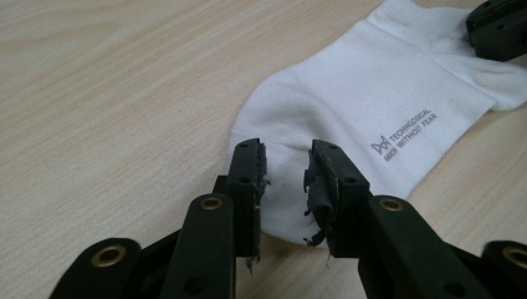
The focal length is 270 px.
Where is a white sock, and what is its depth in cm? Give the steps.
Pixel: (387, 96)
Opposite edges: (328, 47), (417, 183)
Size in the image = √((417 - 328)² + (183 - 47)²) = 163 px
Actual size ≈ 8.4 cm
Depth = focal length × actual size / size in the image = 270 × 8.4 / 163 = 13.9 cm
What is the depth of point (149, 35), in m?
0.15
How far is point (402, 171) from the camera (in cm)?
12.6
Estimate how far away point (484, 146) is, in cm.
13.6
